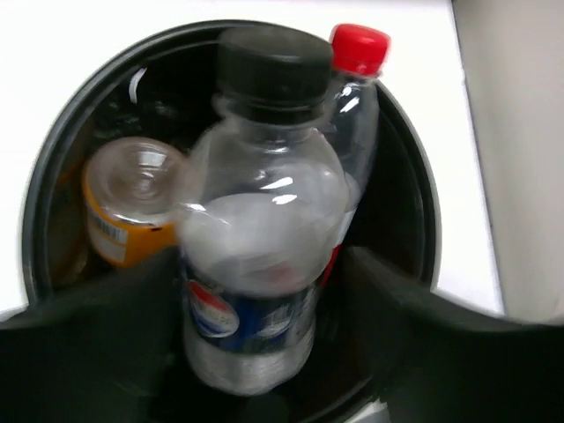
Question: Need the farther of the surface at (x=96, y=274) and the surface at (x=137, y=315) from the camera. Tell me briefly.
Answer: Looks like the surface at (x=96, y=274).

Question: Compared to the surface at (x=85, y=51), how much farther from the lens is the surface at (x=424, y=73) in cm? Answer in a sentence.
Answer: The surface at (x=424, y=73) sits 19.5 cm further back.

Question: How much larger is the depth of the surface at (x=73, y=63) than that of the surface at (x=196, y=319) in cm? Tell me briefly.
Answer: Close to 23.0 cm.

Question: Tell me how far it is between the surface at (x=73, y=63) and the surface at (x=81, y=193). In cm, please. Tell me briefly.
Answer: About 28.4 cm apart.

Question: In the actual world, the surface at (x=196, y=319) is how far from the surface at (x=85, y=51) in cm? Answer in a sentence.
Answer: My estimate is 37.9 cm.

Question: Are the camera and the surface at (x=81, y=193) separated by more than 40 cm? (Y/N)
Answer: N.

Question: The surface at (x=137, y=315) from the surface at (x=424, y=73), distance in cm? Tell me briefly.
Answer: Estimated: 63.1 cm.

